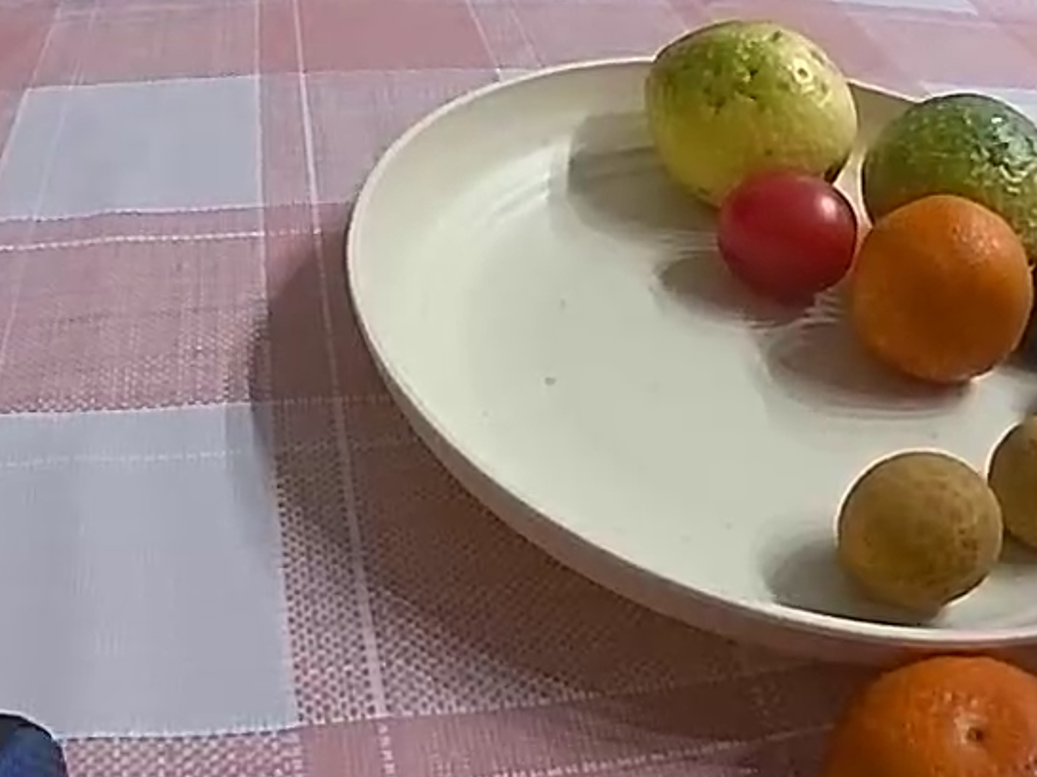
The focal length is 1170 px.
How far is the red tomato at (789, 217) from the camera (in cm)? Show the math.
Actual size ≈ 2.9 cm
Edge pixels: (773, 298), (798, 173)
Size in pixels = √((798 - 773)² + (298 - 173)²) = 127 px
Depth = focal length × actual size / size in pixels = 1170 × 2.9 / 127 = 26.7 cm
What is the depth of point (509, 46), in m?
0.376
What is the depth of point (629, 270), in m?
0.271
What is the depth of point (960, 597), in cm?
19.2
